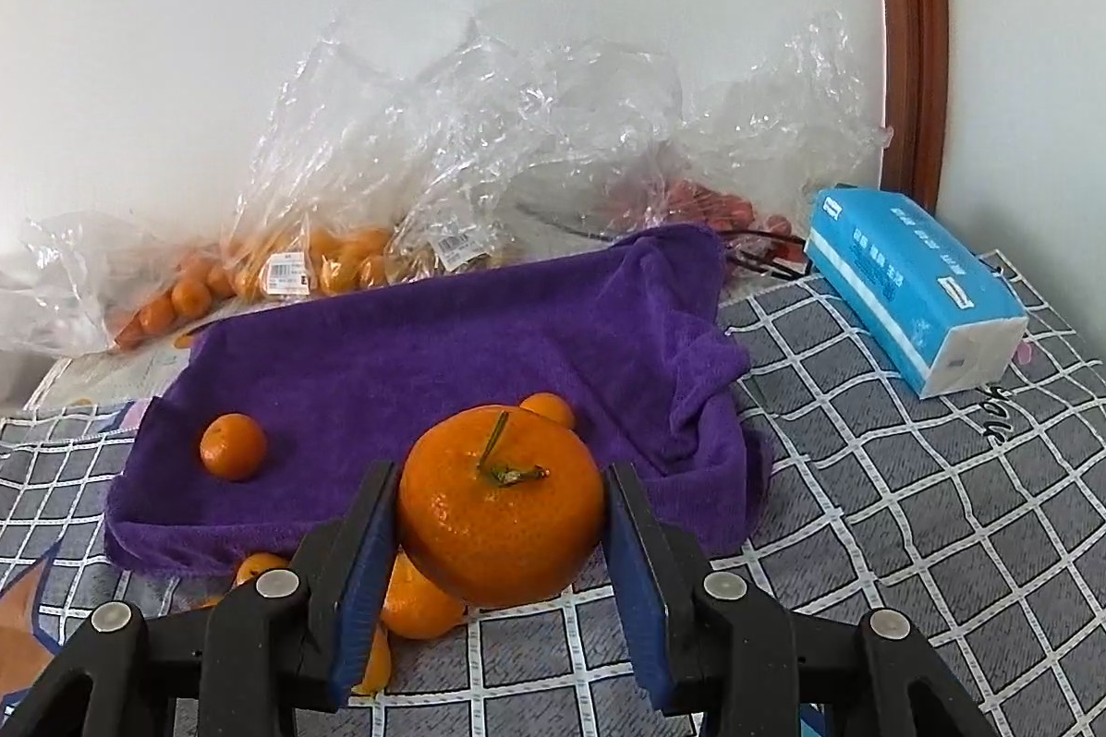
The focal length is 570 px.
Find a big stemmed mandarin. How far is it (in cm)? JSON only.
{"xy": [500, 505], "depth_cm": 10.0}
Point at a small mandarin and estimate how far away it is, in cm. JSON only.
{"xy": [233, 445], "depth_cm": 29.9}
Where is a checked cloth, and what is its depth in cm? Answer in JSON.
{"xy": [953, 535], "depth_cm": 19.2}
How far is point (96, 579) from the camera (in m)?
0.249
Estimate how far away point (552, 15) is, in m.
0.454
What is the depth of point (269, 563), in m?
0.231
